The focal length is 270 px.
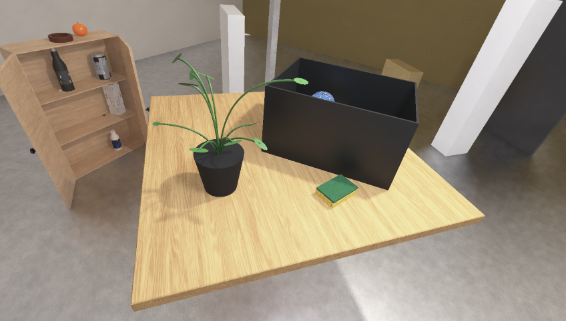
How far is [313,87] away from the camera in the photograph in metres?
1.005

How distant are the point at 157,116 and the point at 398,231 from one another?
2.819 feet

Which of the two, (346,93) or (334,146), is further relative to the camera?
(346,93)

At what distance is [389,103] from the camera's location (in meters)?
0.940

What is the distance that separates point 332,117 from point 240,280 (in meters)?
0.449

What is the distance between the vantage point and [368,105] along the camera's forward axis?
97.1cm

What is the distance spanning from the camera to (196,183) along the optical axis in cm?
73.0

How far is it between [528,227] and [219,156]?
2.139 meters

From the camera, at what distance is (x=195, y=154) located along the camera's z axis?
65.3 centimetres

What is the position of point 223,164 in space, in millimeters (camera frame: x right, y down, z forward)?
(-137, 10, 632)

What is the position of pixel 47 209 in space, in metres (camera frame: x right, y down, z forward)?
(-1.312, 0.274, 1.523)

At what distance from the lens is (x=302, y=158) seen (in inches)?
32.77

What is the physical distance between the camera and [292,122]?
773 mm

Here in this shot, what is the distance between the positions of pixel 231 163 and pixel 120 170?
1535 millimetres

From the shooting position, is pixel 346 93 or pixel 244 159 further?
pixel 346 93

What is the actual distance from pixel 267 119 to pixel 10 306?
134.2cm

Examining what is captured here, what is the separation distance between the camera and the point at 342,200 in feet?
2.371

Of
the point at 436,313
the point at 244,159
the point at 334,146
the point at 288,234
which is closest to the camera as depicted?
the point at 288,234

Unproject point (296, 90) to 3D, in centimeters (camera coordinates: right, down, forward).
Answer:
(4.9, -26.5, 103.7)

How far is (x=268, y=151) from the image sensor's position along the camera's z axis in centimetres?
86.3

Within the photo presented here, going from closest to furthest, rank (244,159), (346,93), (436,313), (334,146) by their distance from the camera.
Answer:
(334,146), (244,159), (346,93), (436,313)

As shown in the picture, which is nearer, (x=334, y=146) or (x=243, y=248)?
(x=243, y=248)

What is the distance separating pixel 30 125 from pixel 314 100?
1365 millimetres
